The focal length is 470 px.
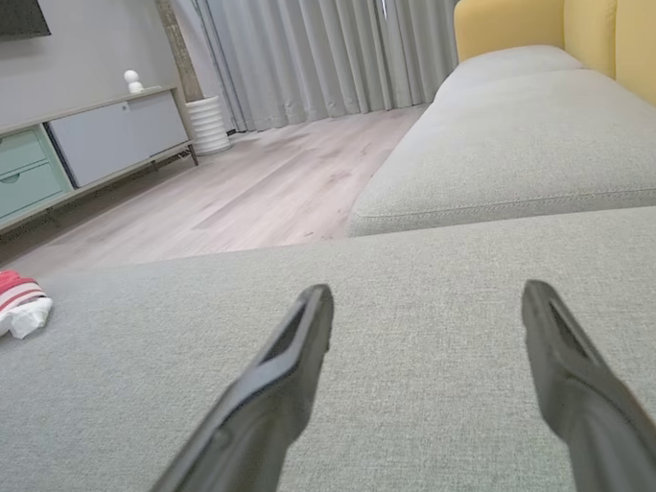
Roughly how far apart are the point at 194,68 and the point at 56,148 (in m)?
1.41

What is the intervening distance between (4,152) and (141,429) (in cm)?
228.9

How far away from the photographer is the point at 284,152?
10.033ft

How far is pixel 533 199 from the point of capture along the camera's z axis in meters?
0.59

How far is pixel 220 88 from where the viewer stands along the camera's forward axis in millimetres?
4180

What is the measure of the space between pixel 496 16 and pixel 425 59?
3.464 ft

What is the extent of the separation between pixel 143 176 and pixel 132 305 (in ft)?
9.96

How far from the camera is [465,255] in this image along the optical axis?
389 millimetres

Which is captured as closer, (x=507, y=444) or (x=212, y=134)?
(x=507, y=444)

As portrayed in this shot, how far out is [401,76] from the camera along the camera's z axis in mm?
3652

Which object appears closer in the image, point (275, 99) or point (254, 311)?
point (254, 311)

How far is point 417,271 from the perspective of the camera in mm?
380

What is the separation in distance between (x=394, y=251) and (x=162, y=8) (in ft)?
11.31

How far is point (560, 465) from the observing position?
193mm

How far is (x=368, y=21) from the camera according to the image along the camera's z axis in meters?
3.58

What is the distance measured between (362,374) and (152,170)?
11.161ft

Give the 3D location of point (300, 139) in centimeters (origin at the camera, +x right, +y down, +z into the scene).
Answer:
(-17.3, -71.9, 332.0)

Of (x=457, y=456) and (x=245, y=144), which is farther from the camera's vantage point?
(x=245, y=144)

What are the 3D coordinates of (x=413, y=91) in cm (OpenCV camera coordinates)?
(66.9, -120.8, 367.4)

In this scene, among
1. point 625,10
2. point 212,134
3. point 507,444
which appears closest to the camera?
point 507,444

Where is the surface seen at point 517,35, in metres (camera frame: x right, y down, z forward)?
(1.037, -1.168, 2.496)

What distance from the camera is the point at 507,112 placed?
93.5 centimetres

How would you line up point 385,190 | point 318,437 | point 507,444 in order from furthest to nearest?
1. point 385,190
2. point 318,437
3. point 507,444
